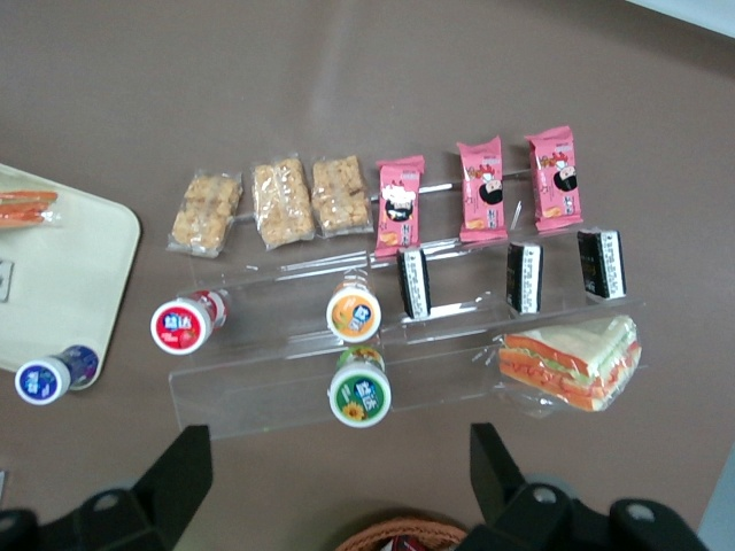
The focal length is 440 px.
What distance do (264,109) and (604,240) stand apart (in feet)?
1.469

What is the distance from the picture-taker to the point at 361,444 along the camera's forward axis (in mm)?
641

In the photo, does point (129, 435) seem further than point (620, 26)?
Yes

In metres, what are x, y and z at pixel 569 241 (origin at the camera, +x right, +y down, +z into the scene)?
(0.270, -0.048, 0.606)

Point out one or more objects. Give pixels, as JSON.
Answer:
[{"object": "clear stepped rack", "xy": [459, 379]}]

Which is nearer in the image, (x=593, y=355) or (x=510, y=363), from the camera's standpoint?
(x=593, y=355)

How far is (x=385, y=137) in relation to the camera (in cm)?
59.5

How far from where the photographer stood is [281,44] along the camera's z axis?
578 millimetres

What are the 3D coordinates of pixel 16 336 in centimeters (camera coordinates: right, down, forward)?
(-49.3, 8.4, 60.7)

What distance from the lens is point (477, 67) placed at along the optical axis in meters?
0.588

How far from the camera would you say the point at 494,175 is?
53.6 cm

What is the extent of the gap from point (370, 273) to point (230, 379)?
9.80 inches

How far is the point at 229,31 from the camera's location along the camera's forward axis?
1.884ft

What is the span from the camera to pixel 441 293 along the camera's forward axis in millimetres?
619

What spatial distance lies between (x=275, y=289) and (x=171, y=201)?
183mm

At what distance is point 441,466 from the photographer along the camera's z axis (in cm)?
64.8

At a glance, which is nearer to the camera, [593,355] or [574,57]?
[593,355]

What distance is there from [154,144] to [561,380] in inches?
22.34
